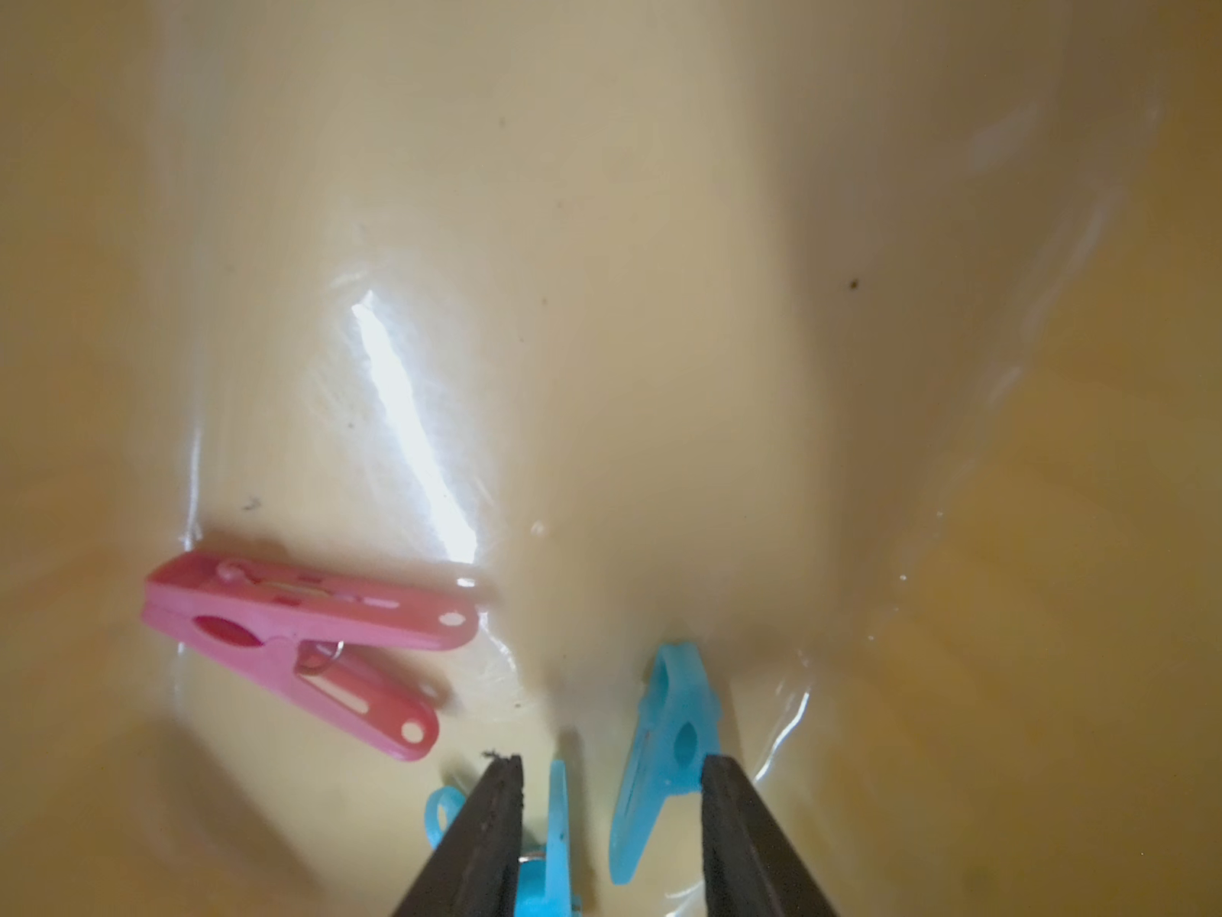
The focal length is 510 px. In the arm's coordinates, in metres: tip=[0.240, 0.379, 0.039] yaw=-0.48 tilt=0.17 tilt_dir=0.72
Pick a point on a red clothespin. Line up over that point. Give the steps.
Red clothespin: at (295, 644)
Going straight down, the gripper lands at: (609, 705)
Error right in the image: about -0.058 m
Error up in the image: about 0.021 m
Image right, in the arm's axes = (cos(yaw), sin(yaw)) = (cos(-0.48), sin(-0.48)) = (0.887, -0.462)
Image up, in the arm's axes = (-sin(yaw), cos(yaw)) = (0.462, 0.887)
Move = error right * image right + error up * image up = -0.058 * (0.887, -0.462) + 0.021 * (0.462, 0.887) = (-0.042, 0.045) m
New position = tip + move = (0.240, 0.379) + (-0.042, 0.045) = (0.198, 0.424) m
Distance to move = sqrt((-0.042)^2 + 0.045^2) = 0.062 m
Lined up to begin with (within 0.02 m)? 0.062 >= 0.02, so no
